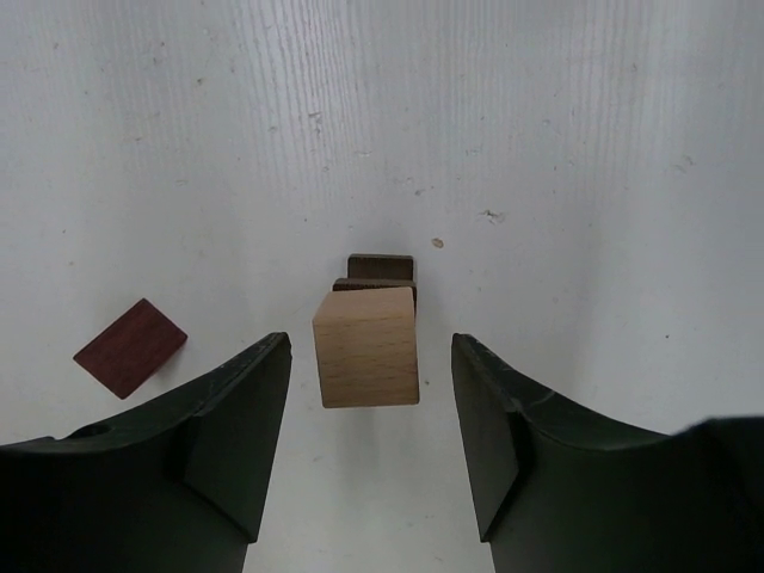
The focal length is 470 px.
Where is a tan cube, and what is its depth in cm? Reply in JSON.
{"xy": [367, 349], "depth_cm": 13.6}
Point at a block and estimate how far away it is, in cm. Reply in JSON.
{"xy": [381, 270], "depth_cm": 21.0}
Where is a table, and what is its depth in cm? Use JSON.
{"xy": [573, 143], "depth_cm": 20.2}
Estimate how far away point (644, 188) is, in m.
0.206
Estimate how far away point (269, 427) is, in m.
0.126
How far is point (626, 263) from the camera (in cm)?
21.5
